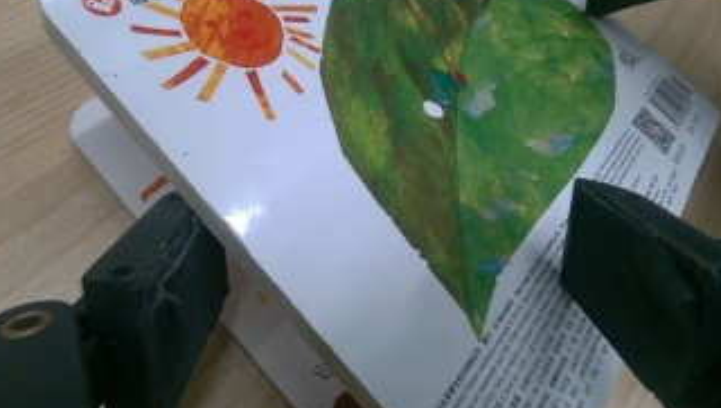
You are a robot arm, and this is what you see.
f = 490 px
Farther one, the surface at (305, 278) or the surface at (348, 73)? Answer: The surface at (348, 73) is more distant.
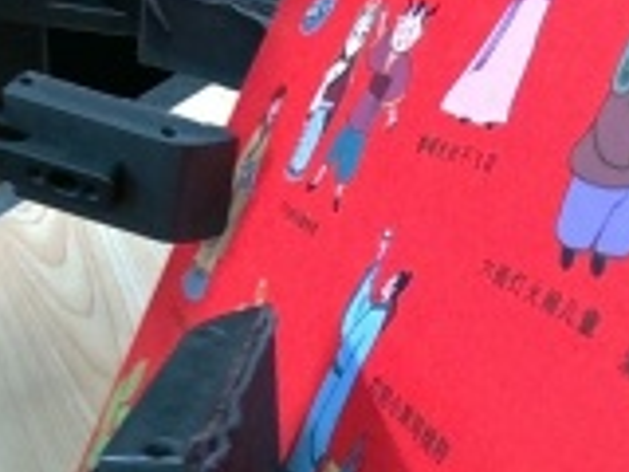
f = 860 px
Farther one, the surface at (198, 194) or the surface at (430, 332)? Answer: The surface at (198, 194) is more distant.
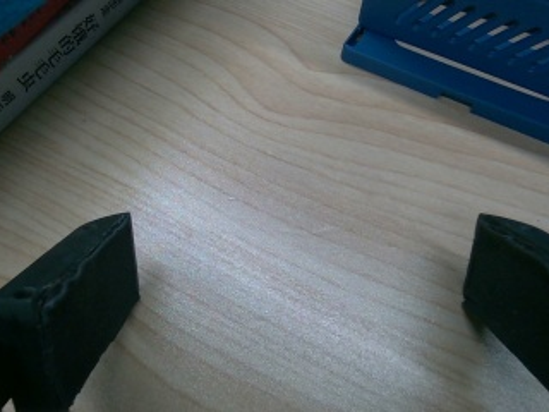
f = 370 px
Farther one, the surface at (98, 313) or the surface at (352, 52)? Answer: The surface at (352, 52) is more distant.
